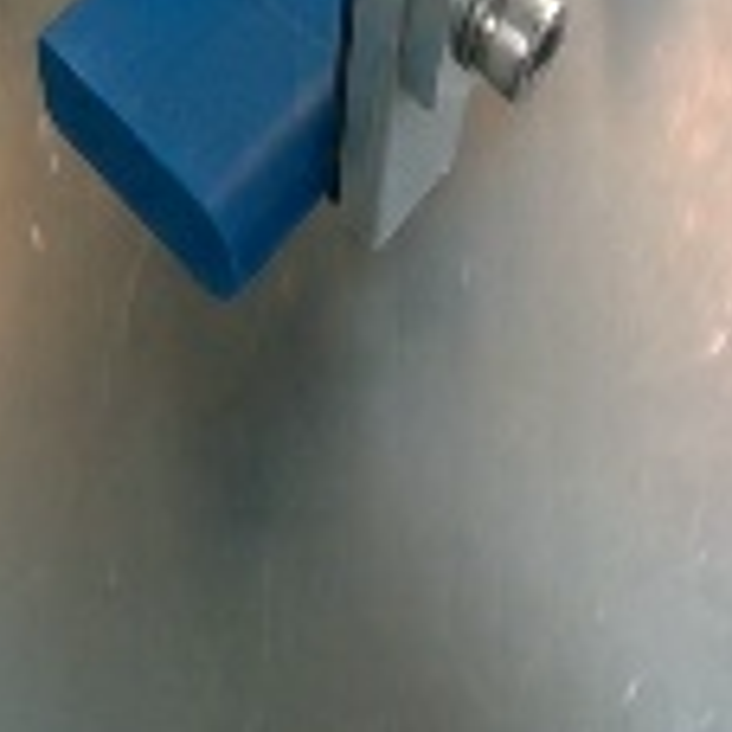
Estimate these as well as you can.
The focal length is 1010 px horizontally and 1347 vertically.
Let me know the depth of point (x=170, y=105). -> 13.8 cm.
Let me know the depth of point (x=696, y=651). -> 15.8 cm.
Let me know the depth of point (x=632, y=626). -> 15.9 cm.
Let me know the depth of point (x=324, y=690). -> 14.9 cm.
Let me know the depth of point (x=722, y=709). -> 15.5 cm.
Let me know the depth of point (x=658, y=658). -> 15.7 cm.
